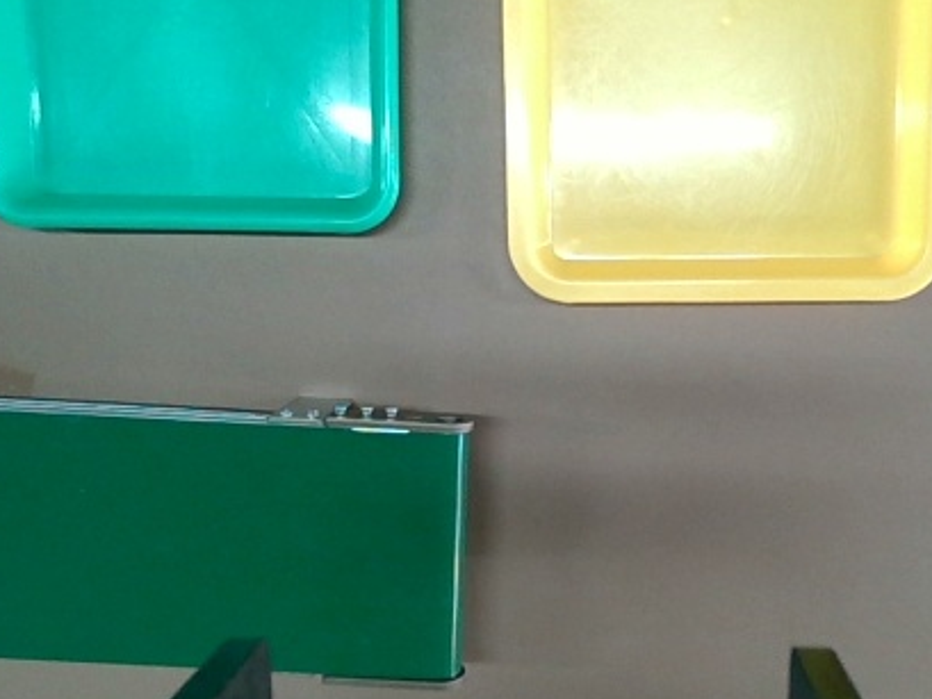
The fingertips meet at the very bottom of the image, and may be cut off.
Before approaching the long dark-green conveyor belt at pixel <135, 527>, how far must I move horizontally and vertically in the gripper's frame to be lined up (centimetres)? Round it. left 25 cm and down 8 cm
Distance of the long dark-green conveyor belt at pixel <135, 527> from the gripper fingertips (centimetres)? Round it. 43 cm
